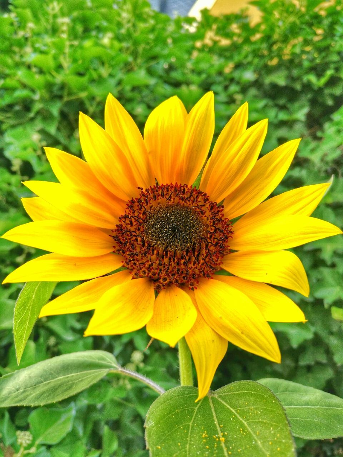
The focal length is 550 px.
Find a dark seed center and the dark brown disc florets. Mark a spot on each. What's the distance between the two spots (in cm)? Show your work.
Dark seed center: pixel (173, 227), depth: about 29.9 cm
Dark brown disc florets: pixel (173, 235), depth: about 29.5 cm
Gap in the image plane: about 0.4 cm
Depth gap = 29.9 - 29.5 = 0.4 cm
Total distance = sqrt(gap in the image plane^2 + depth gap^2) = sqrt(0.4^2 + 0.4^2) = 0.6 cm
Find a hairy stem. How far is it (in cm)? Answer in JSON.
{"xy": [139, 378], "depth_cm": 32.0}
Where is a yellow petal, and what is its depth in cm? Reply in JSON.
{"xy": [205, 352], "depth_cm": 24.0}
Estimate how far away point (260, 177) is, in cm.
28.7
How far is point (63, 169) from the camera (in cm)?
27.4
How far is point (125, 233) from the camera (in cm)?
29.6
